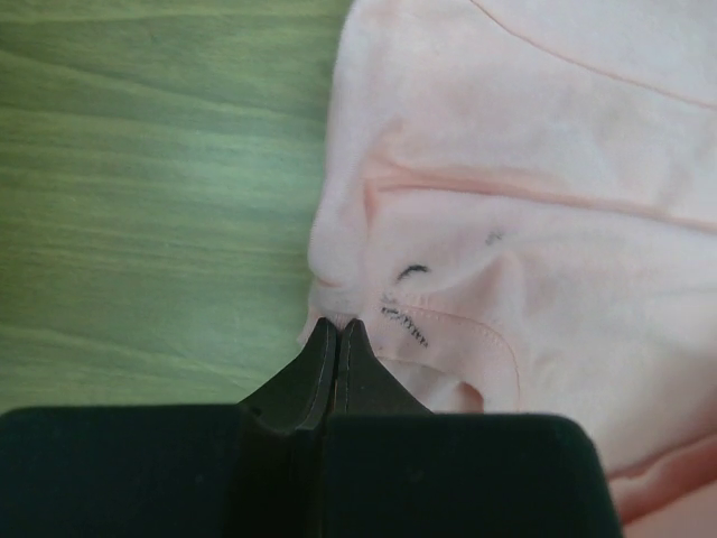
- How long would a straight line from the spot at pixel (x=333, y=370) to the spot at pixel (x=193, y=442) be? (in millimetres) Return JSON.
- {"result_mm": 67}
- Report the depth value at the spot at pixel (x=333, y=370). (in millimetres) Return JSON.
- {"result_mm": 98}
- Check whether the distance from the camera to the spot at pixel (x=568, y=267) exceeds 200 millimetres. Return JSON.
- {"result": false}
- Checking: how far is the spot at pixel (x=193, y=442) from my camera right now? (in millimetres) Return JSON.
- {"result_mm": 32}
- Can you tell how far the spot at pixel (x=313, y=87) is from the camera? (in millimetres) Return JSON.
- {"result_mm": 155}
